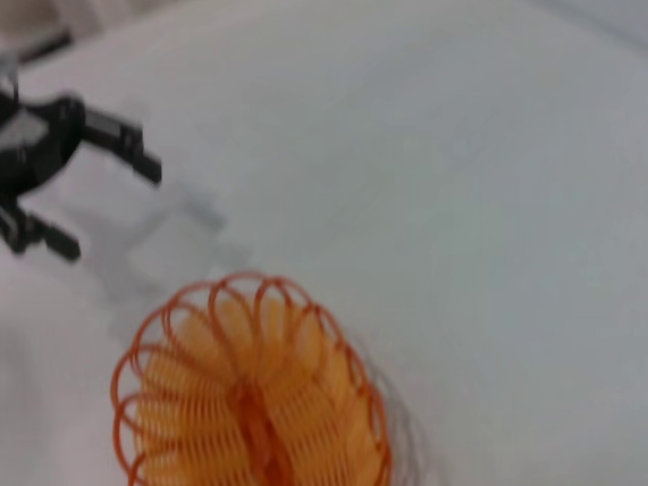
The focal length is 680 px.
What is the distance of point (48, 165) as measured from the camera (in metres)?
0.39

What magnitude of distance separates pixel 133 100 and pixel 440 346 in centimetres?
39.6

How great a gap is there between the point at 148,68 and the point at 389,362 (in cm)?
42.4

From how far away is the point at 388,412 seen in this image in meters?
0.36

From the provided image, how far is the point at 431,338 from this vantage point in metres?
0.38

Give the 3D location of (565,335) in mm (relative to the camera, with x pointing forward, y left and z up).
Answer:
(366, -128, -49)

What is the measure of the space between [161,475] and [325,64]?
386 mm

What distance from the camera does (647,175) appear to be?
430mm

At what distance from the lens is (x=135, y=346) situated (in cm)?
37.6

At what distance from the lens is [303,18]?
66.7 centimetres

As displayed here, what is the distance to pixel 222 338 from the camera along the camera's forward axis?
39.6 centimetres

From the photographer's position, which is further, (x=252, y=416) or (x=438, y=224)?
(x=438, y=224)

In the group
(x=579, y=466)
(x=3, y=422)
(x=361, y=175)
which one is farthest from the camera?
(x=361, y=175)

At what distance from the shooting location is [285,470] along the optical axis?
1.130ft

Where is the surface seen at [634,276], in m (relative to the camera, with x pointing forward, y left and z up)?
(0.382, -0.172, -0.018)

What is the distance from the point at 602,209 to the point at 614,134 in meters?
0.07

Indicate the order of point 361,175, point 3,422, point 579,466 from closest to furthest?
point 579,466 < point 3,422 < point 361,175

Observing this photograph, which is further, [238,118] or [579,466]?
[238,118]

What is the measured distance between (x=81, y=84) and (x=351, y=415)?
1.578 ft

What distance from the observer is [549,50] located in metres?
0.54

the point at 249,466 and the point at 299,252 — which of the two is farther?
the point at 299,252

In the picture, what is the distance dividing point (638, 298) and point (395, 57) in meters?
0.30

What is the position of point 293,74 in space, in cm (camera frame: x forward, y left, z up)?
(60.2, 2.7, 14.8)
